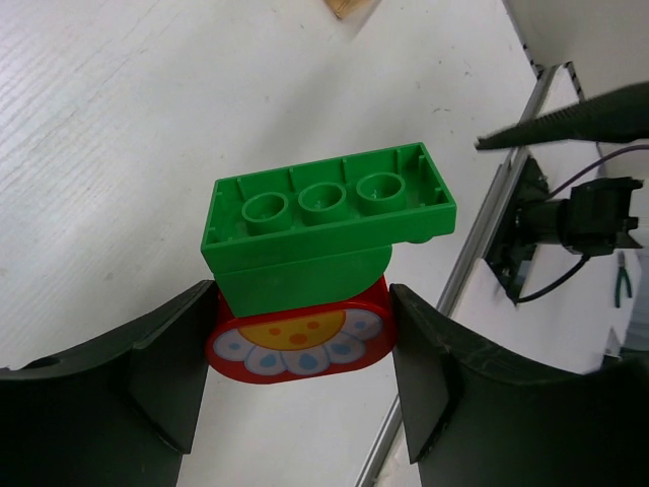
**How far does the point at [69, 408] sit from the green lego at [325, 229]?**
I get 0.063m.

**How far is the green lego at [325, 229] from where the picture was taken?**
0.099m.

**Now determine: the point at [42, 263] or the point at [231, 120], which is farther from the camera?**
The more distant is the point at [231, 120].

